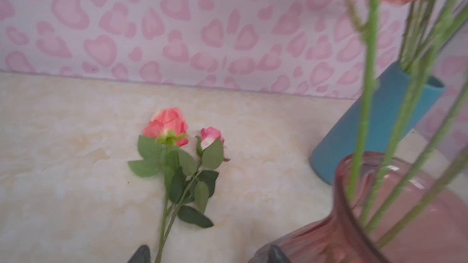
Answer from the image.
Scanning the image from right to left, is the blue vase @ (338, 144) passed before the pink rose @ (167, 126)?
yes

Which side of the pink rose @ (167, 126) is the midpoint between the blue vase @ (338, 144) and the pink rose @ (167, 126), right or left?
right

